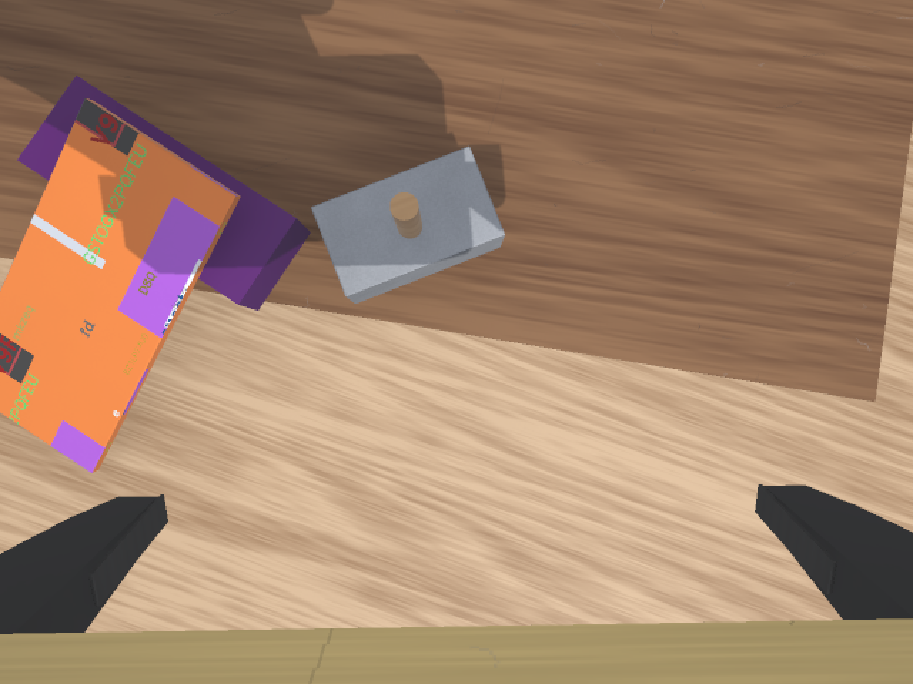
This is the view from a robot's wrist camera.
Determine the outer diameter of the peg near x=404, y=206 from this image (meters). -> 0.009 m.
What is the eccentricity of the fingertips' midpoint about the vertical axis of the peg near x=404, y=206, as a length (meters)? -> 0.074 m.
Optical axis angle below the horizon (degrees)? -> 87 deg.
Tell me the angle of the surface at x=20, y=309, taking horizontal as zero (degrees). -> 15 deg.
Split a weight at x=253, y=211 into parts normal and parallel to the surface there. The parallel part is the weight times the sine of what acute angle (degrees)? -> 0 deg.
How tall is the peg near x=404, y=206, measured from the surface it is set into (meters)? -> 0.027 m.
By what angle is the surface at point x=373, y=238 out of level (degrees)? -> 0 deg.
